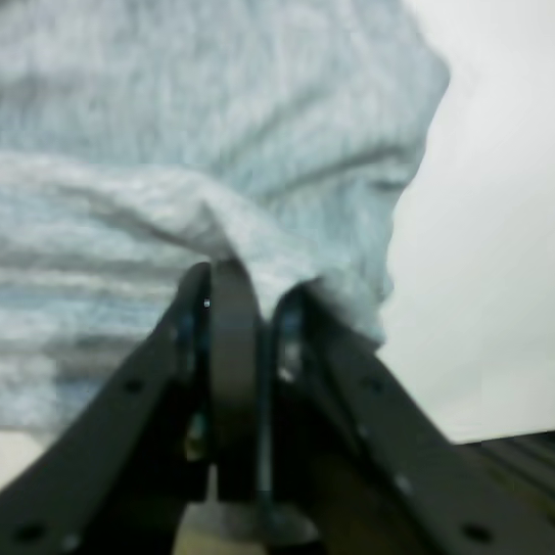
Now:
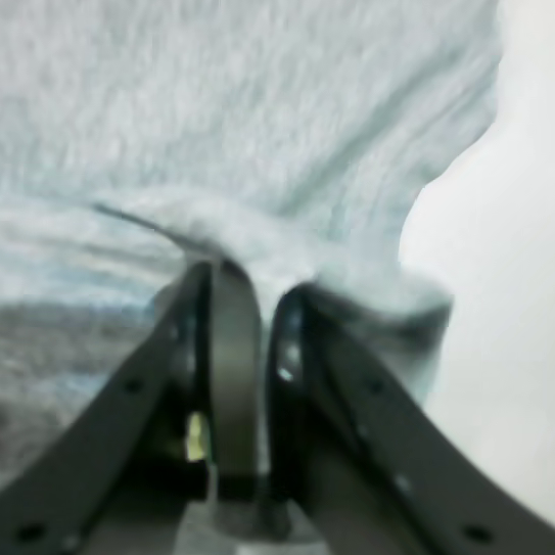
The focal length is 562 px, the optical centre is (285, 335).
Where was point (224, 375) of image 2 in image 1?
moved
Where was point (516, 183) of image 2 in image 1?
out of view
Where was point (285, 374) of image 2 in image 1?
moved
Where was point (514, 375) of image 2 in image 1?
[553, 5]
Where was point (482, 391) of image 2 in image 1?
[513, 23]
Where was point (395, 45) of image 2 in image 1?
out of view
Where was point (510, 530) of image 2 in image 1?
on the gripper
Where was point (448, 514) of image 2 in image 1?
on the gripper
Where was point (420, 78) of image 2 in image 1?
out of view
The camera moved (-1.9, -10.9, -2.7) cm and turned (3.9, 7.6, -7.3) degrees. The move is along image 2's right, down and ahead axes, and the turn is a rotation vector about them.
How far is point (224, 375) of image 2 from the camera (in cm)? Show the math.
Match in image 1: it moved, so can't triangulate
Depth by eye ≈ 9.5 cm
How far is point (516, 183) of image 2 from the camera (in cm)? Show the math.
Match in image 1: out of view, so can't triangulate
Depth by eye ≈ 22.2 cm
